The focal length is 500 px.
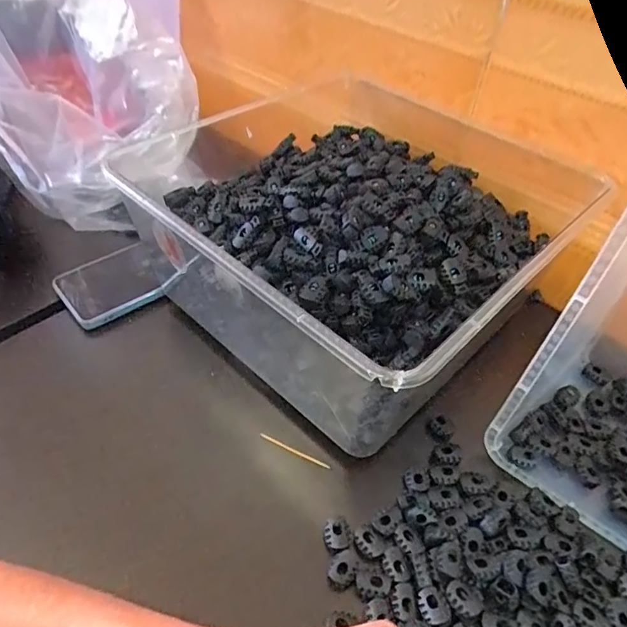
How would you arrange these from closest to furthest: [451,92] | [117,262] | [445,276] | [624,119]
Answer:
[445,276]
[624,119]
[451,92]
[117,262]

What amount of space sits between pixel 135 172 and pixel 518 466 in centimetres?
39.3

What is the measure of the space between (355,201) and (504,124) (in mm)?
192

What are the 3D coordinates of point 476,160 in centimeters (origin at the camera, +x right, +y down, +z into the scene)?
(15.9, -15.0, 49.2)

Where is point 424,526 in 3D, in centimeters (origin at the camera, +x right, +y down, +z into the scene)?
(7.4, 14.3, 33.2)

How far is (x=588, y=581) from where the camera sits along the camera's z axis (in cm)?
31.7

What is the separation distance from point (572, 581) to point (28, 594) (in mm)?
318

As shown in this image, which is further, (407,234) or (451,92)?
(451,92)

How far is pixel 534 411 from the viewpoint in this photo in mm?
393

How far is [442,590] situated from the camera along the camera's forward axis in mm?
302

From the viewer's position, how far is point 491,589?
0.997 feet

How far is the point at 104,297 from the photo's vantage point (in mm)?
572

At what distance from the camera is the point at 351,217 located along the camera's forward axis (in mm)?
364

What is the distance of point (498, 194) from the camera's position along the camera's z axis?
0.49 metres

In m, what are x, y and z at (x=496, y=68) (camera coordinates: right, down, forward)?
(0.161, -0.215, 0.444)

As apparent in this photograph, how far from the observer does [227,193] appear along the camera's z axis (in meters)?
0.42

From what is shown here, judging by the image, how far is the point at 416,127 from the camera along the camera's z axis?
1.716 ft

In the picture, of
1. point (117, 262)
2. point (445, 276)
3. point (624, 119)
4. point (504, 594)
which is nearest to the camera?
point (504, 594)

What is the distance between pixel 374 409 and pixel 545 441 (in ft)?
0.52

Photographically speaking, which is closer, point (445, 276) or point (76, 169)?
point (445, 276)

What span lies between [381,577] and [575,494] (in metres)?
0.16

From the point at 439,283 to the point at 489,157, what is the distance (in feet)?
0.65

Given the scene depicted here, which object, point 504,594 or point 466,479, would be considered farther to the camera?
point 466,479
